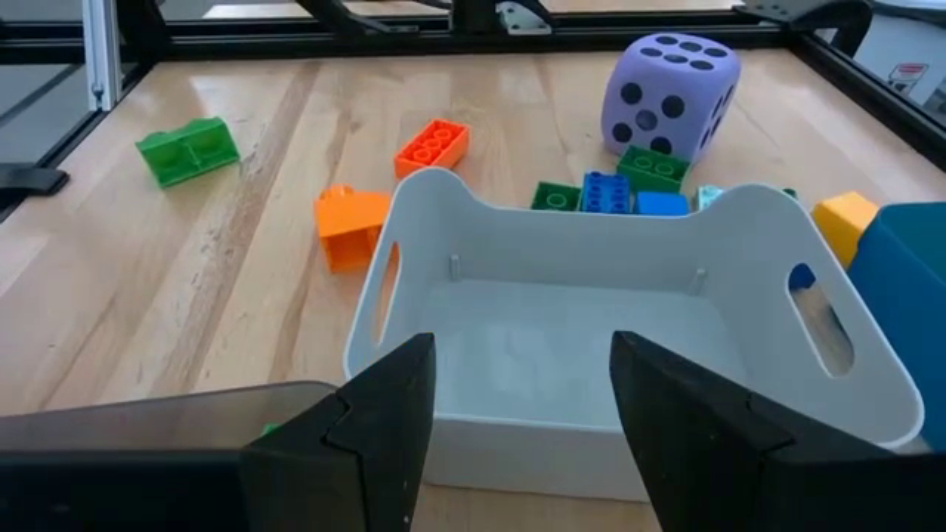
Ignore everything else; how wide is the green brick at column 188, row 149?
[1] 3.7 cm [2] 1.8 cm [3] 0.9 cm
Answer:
1
